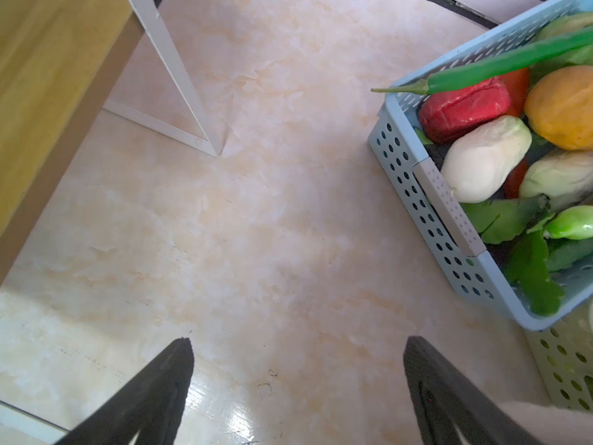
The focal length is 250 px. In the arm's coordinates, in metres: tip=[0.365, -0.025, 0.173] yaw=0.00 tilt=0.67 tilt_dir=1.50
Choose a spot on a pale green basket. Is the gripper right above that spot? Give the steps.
Pale green basket: pixel (572, 348)
Where the gripper would land: (284, 299)
Error right in the picture ~ 0.245 m
Error up in the picture ~ -0.035 m
Picture right, in the arm's axes = (cos(yaw), sin(yaw)) = (cos(0.00), sin(0.00)) = (1.000, 0.000)
Picture up, in the arm's axes = (-sin(yaw), cos(yaw)) = (0.000, 1.000)
Move = error right * picture right + error up * picture up = 0.245 * (1.000, 0.000) + (-0.035) * (0.000, 1.000) = (0.245, -0.035) m
Goal = tip + move = (0.365, -0.025) + (0.245, -0.035) = (0.610, -0.060) m
Distance to move = sqrt(0.245**2 + (-0.035)**2) = 0.247 m
Lined up (within 0.02 m)? 0.247 >= 0.02, so no
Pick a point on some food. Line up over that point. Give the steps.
Food: pixel (587, 104)
Where the gripper would land: (284, 299)
Error right in the picture ~ 0.245 m
Error up in the picture ~ 0.151 m
Picture right, in the arm's axes = (cos(yaw), sin(yaw)) = (cos(0.00), sin(0.00)) = (1.000, 0.000)
Picture up, in the arm's axes = (-sin(yaw), cos(yaw)) = (0.000, 1.000)
Move = error right * picture right + error up * picture up = 0.245 * (1.000, 0.000) + 0.151 * (0.000, 1.000) = (0.245, 0.151) m
Goal = tip + move = (0.365, -0.025) + (0.245, 0.151) = (0.610, 0.126) m
Distance to move = sqrt(0.245**2 + 0.151**2) = 0.288 m
Lined up to begin with (within 0.02 m)? 0.288 >= 0.02, so no
